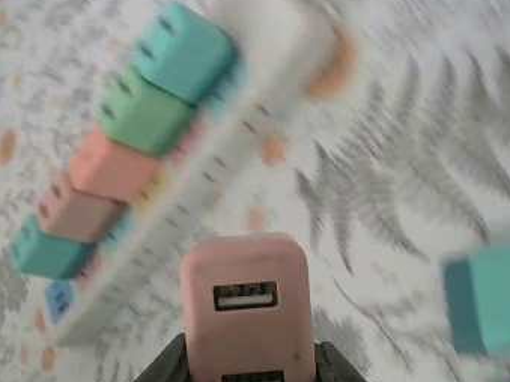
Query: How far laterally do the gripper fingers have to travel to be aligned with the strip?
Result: right 0.4 in
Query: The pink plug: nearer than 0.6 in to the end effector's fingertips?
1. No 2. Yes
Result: 1
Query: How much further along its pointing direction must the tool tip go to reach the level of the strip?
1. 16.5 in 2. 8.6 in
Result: 2
